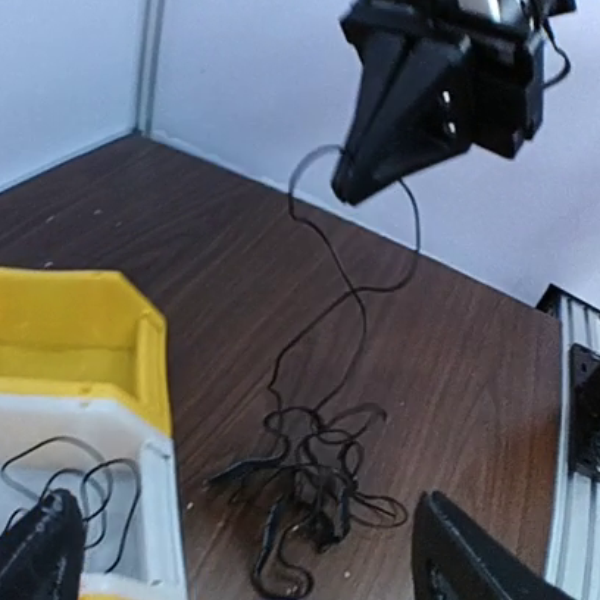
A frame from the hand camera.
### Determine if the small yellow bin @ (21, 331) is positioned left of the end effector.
Yes.

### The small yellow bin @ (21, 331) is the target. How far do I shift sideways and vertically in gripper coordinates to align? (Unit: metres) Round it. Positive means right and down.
[-0.19, 0.12]

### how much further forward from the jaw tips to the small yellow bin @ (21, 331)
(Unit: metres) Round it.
0.26

